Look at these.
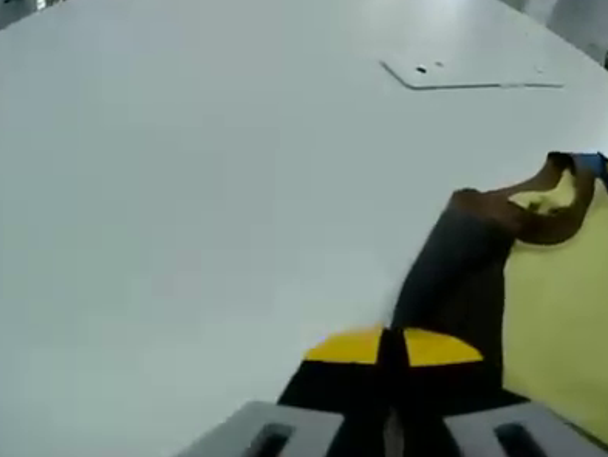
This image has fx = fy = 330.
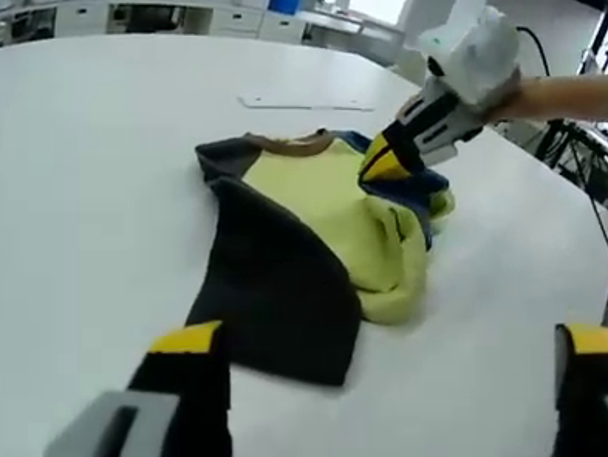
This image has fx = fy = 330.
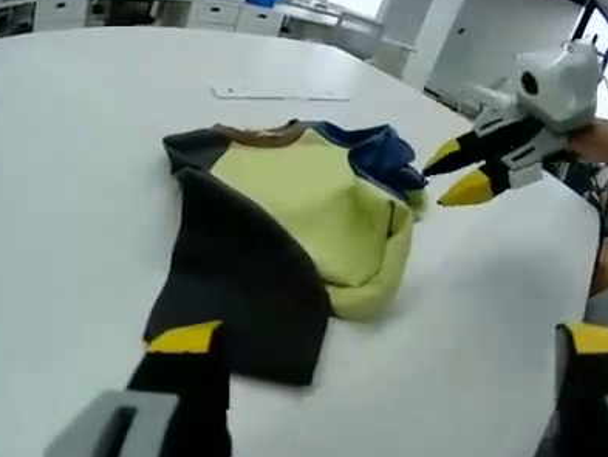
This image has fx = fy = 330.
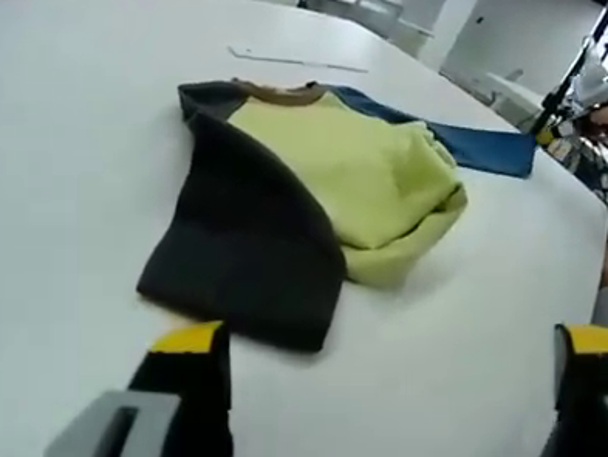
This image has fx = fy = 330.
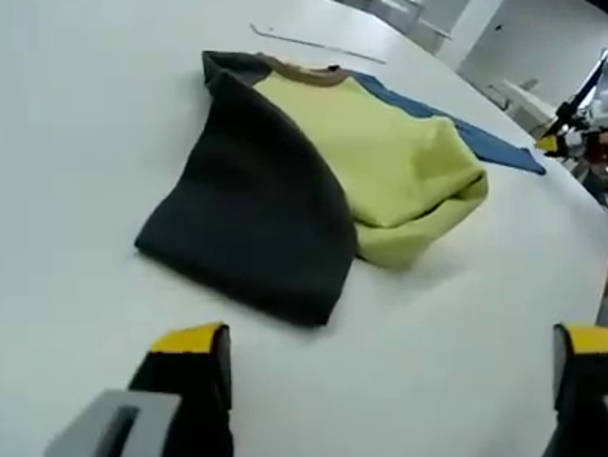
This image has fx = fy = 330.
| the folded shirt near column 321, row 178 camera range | 207 mm |
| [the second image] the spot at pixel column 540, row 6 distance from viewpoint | 3183 mm |
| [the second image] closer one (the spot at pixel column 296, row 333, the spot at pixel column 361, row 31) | the spot at pixel column 296, row 333 |
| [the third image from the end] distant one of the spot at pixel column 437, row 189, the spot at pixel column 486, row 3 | the spot at pixel column 486, row 3 |
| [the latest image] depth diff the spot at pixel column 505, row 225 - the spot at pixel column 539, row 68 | -3237 mm |
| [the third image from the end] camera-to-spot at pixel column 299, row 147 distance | 406 mm |
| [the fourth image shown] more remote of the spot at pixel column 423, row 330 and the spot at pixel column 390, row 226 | the spot at pixel column 390, row 226 |
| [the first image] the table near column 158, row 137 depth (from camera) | 195 mm |
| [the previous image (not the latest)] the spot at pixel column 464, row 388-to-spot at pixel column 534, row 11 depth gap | 3063 mm |
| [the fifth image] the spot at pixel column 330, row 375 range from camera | 146 mm |
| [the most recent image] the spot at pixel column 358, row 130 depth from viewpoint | 307 mm |
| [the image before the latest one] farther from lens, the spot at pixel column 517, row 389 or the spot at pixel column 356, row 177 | the spot at pixel column 356, row 177 |
